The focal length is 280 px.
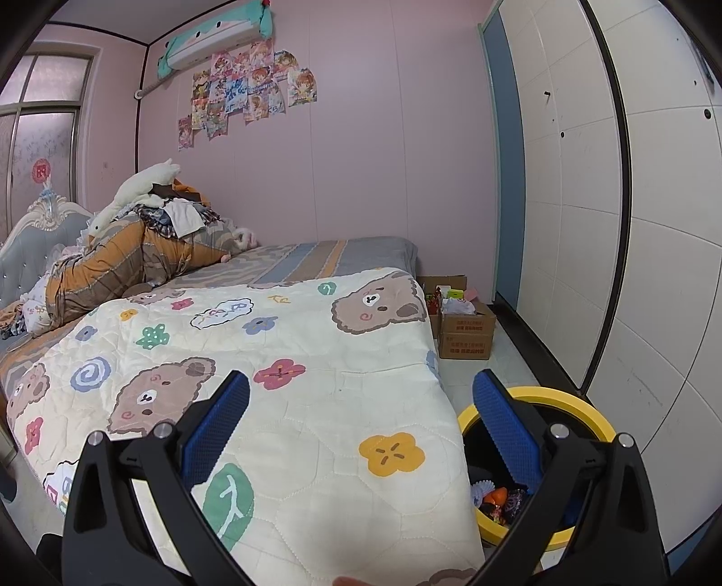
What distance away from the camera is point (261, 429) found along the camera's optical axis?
28.3cm

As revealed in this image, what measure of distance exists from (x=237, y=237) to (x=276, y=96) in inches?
40.94

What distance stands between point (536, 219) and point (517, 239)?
0.261m

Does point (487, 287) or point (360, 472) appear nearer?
point (360, 472)

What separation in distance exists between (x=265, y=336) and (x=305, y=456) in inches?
11.50

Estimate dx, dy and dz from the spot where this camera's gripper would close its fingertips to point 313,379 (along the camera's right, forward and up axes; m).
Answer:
(-0.071, 0.246, -0.087)

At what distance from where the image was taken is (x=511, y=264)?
1.493 meters

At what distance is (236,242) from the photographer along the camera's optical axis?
166.0 centimetres

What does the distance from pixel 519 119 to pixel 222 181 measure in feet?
6.549

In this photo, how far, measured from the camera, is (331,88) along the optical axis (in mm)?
1456

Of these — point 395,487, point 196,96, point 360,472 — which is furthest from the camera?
point 196,96

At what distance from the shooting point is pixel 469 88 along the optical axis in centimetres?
134.6

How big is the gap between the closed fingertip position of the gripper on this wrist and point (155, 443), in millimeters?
97

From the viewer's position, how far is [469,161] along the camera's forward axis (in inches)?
60.45

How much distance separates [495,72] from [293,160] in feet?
4.851

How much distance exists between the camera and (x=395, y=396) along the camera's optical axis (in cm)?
33.8

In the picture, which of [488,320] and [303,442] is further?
[488,320]

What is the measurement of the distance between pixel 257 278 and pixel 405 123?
1295mm

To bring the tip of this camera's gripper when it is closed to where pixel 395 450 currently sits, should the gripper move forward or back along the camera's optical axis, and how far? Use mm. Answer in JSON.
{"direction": "forward", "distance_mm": 130}

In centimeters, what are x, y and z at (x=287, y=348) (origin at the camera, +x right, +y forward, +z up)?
(-13.2, 46.9, -9.9)

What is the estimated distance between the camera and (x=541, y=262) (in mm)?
1106

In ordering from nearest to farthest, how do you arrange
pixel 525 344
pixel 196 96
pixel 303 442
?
pixel 303 442, pixel 525 344, pixel 196 96

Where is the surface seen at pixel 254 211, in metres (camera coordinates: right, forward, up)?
(-0.766, 1.809, 0.579)

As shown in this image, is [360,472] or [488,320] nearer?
[360,472]

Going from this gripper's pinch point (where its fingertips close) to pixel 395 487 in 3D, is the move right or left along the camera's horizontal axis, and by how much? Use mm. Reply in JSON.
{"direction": "right", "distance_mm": 30}

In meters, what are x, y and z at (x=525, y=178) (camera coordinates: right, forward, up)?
(0.846, 1.173, 0.592)

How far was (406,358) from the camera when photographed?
0.397 meters
